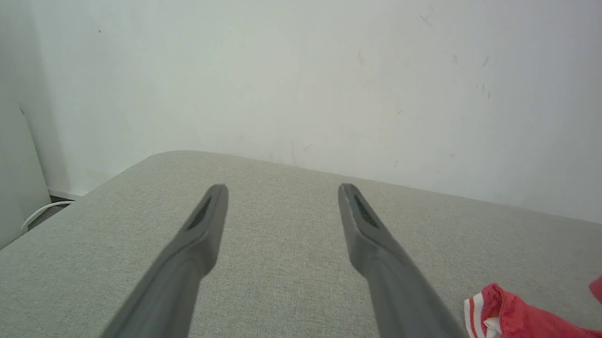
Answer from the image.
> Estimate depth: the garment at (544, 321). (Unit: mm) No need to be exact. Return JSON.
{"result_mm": 230}
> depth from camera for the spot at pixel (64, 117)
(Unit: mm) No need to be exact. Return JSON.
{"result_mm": 788}
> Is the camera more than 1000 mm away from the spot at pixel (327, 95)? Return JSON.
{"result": false}
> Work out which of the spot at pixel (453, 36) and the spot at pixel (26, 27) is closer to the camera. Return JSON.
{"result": "spot at pixel (453, 36)"}
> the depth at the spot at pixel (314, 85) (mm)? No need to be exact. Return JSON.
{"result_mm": 649}
